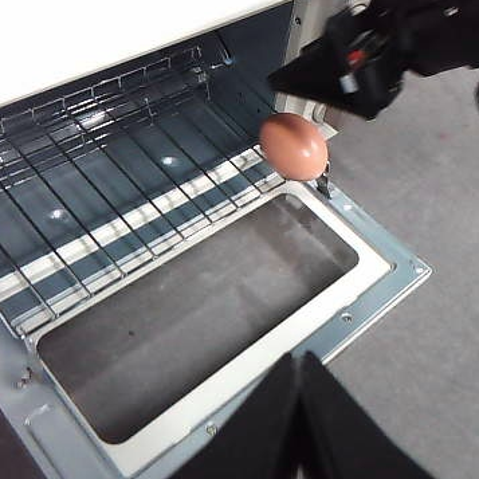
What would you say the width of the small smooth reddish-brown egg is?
about 4.2 centimeters

